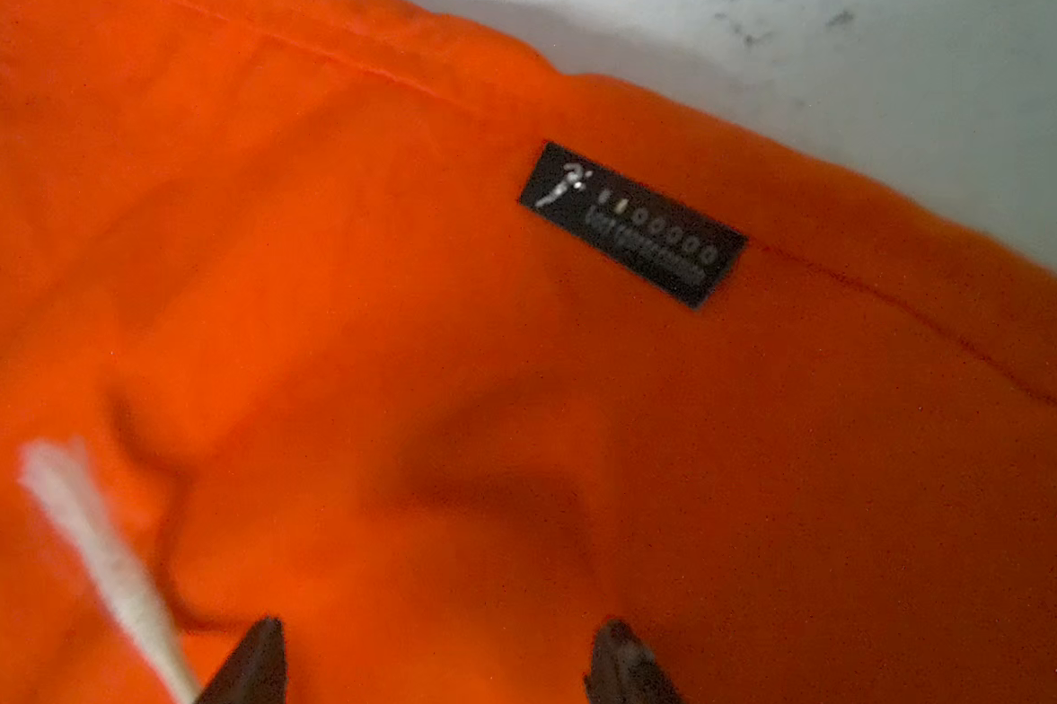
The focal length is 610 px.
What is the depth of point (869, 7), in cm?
10.3
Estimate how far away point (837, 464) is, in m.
0.10
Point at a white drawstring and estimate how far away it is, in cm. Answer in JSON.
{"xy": [102, 531], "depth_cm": 14.4}
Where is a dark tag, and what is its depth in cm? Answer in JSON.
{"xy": [632, 225], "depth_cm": 11.1}
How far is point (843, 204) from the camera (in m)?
0.10
